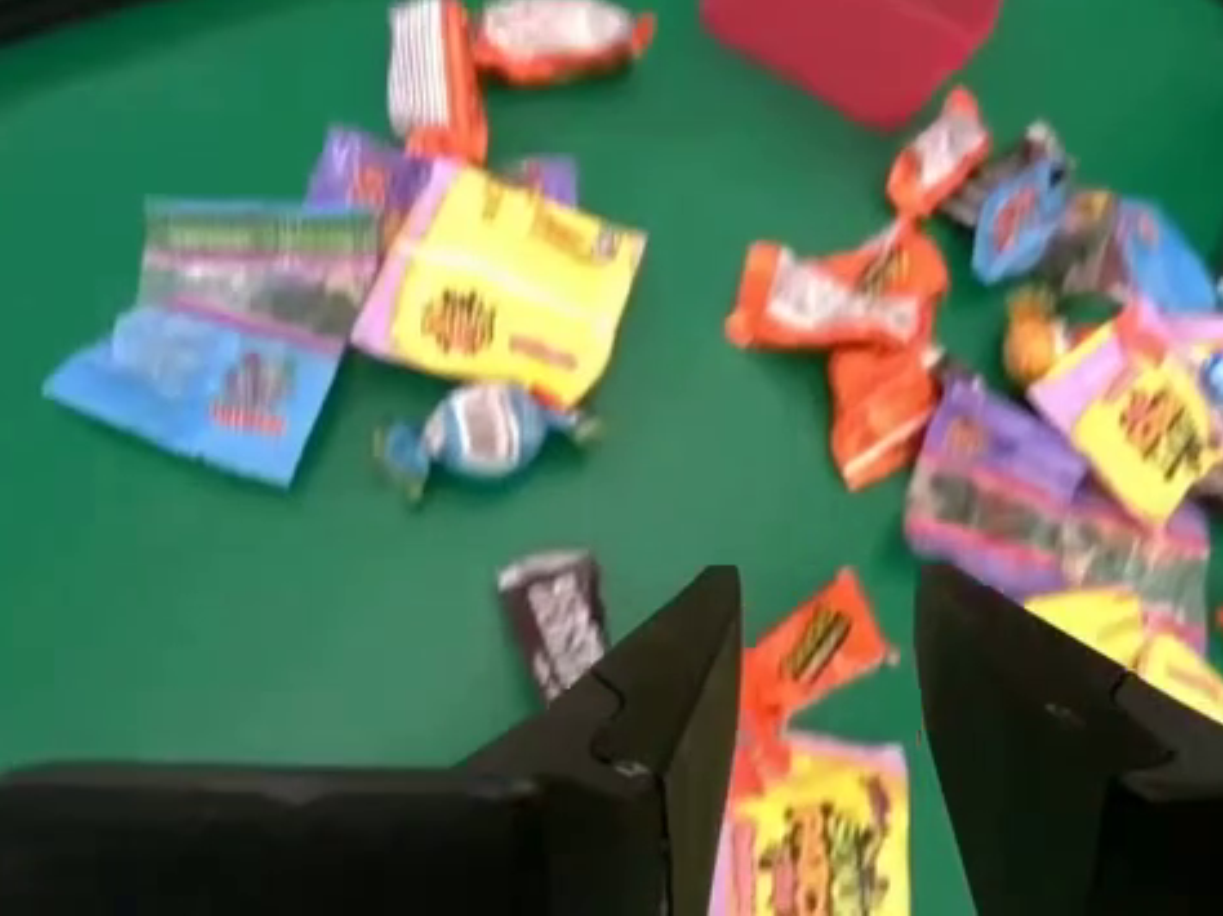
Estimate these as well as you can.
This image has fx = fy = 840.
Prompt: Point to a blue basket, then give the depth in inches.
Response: No blue basket in view, so I can't say.

